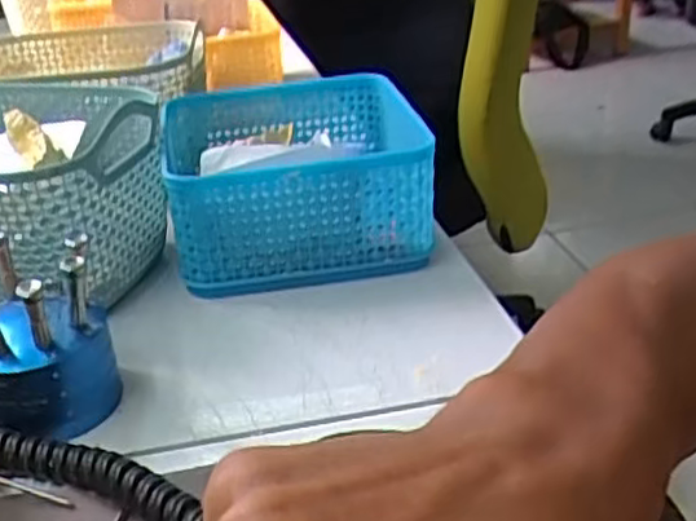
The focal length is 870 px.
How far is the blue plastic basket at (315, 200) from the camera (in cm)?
47.1
